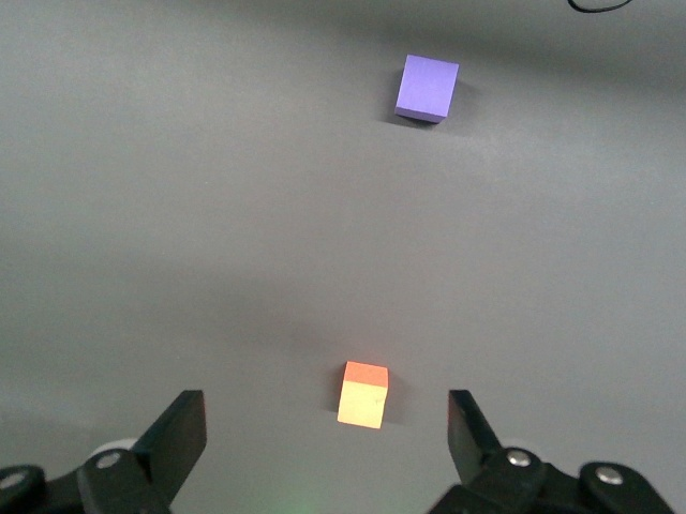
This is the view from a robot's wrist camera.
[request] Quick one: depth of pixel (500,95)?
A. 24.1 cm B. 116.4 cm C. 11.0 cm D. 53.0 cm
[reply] D
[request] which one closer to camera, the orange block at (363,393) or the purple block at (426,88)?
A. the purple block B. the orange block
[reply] A
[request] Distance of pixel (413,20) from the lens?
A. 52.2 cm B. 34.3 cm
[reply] A
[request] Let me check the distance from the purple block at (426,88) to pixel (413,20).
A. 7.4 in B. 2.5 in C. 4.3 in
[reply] C
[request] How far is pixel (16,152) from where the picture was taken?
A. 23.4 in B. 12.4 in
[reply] A
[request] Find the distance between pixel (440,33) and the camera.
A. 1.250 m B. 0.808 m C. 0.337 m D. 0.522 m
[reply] D
